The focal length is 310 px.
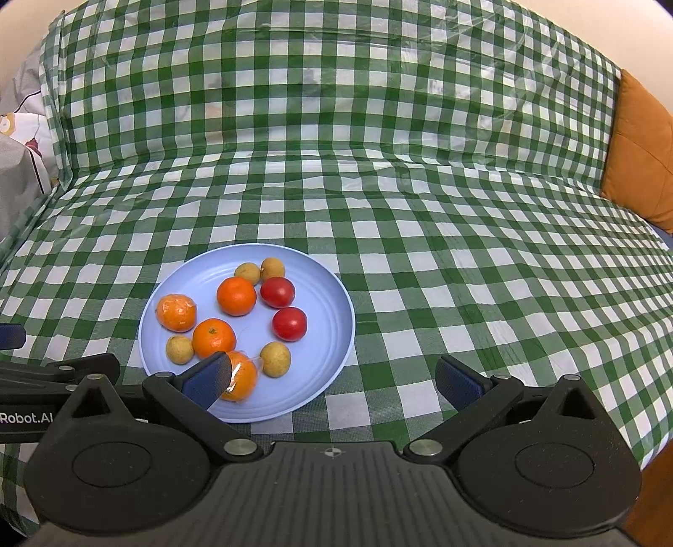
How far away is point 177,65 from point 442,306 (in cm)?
57.9

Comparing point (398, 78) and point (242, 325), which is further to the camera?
point (398, 78)

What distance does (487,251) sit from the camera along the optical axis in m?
0.393

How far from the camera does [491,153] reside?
1.937ft

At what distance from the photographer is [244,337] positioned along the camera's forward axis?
276mm

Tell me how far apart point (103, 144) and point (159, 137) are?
131mm

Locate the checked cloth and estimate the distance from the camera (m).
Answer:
(463, 252), 0.388 m

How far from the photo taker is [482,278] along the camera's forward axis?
0.361 meters

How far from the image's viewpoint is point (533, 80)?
1.636 ft

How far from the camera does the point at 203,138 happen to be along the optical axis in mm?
516

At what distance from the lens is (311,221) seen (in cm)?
40.6

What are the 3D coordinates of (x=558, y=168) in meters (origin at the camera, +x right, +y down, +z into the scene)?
(0.587, -0.292, 0.624)

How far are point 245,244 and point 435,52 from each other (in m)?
0.519

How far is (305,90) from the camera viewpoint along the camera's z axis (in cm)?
49.9

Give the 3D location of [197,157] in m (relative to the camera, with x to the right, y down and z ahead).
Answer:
(-0.256, -0.234, 0.521)

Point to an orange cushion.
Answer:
(639, 152)

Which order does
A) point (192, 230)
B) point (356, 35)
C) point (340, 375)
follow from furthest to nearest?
point (356, 35) > point (192, 230) > point (340, 375)

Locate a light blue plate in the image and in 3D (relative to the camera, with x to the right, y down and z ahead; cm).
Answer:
(328,312), at (-0.4, 2.9, 29.9)

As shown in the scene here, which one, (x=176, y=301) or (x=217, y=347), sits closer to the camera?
(x=217, y=347)

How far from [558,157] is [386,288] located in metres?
0.666
